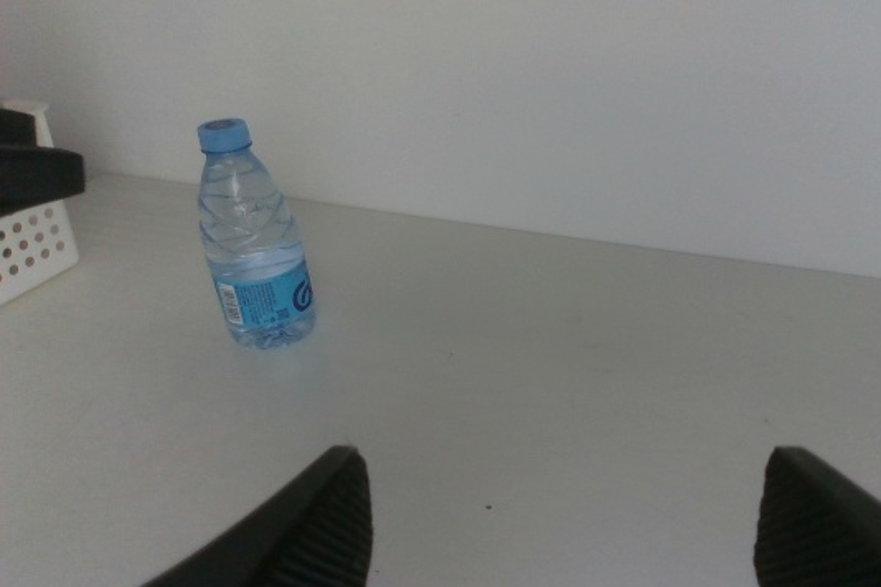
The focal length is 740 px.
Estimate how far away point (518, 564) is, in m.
0.384
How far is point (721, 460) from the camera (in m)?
0.450
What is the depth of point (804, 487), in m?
0.100
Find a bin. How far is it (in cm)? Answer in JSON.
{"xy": [37, 248], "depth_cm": 65.0}
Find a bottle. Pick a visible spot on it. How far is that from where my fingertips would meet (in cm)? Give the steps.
Where the fingertips would meet: at (563, 501), depth ≈ 11.9 cm
Bottle: at (256, 231), depth ≈ 51.9 cm
Forward = object depth - fingertip depth = 51.9 - 11.9 = 40.0 cm
Right of the fingertips ≈ -18.8 cm
Down from the fingertips ≈ -8.0 cm
Distance = sqrt(forward^2 + right^2 + down^2) = sqrt(40.0^2 + (-18.8)^2 + (-8.0)^2) = 44.9 cm
